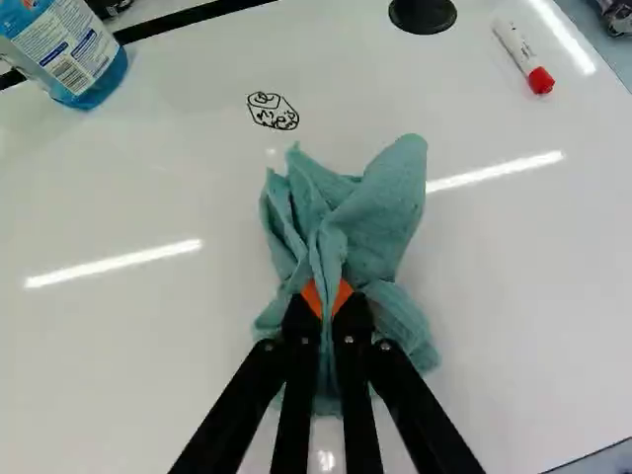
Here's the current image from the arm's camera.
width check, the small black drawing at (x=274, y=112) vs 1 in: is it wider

Yes

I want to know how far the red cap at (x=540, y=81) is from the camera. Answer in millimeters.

252 mm

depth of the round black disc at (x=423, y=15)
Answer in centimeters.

30.4 cm

